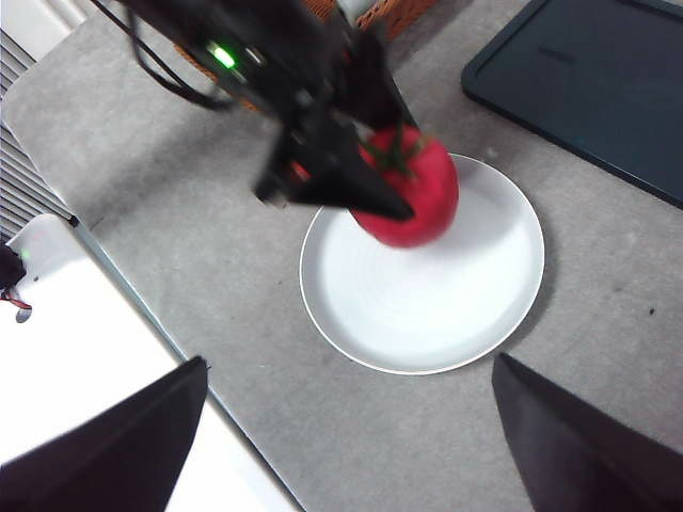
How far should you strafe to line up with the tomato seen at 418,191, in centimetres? 4.3 centimetres to the right
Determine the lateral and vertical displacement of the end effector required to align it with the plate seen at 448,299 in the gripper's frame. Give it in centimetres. 7.3 centimetres to the right, 8.9 centimetres down
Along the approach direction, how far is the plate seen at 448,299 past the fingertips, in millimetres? 218 millimetres
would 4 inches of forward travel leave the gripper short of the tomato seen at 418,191 yes
